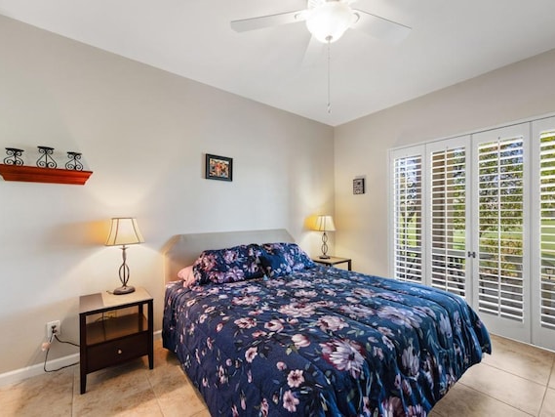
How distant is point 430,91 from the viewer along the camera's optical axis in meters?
3.27

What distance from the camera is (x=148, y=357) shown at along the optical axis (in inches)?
87.3

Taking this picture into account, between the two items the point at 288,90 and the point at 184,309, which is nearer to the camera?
the point at 184,309

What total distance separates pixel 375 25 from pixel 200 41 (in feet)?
4.83

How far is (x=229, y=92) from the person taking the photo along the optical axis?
3.28 meters

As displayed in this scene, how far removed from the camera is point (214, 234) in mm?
3070

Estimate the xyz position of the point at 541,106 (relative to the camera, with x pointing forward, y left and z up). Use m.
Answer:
(2.53, -2.53, 0.97)

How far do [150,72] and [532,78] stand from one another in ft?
12.5

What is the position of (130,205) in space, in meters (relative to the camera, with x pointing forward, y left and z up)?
(2.59, 1.44, 0.03)

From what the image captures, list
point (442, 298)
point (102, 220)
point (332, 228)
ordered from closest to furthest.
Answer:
point (442, 298), point (102, 220), point (332, 228)

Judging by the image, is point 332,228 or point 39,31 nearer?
point 39,31

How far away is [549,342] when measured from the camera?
2476 mm

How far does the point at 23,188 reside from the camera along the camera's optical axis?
2127 mm

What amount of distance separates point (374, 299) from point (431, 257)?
1776 millimetres

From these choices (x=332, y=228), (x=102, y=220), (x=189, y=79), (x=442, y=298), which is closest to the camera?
(x=442, y=298)

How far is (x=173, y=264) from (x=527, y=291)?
354 centimetres

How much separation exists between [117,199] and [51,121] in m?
0.81

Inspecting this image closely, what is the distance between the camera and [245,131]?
3426mm

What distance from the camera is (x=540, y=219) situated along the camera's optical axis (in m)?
2.51

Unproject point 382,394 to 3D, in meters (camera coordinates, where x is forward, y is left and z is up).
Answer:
(1.29, -0.51, -0.90)

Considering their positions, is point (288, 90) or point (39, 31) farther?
point (288, 90)

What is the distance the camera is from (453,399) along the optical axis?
6.15 feet

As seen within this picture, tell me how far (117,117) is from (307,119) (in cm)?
262
